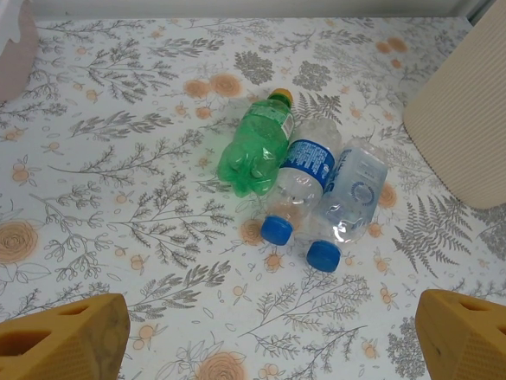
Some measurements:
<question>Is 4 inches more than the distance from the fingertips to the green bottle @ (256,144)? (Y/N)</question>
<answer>N</answer>
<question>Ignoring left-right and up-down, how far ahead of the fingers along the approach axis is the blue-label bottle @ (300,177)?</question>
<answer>0.252 meters</answer>
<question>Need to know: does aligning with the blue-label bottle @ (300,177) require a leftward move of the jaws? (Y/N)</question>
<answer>N</answer>
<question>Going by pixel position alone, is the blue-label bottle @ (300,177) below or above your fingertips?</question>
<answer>above</answer>
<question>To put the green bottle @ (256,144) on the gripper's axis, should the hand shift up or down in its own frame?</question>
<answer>down</answer>
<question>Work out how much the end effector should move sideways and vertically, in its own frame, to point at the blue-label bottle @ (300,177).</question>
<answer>right: 0.032 meters / down: 0.076 meters</answer>
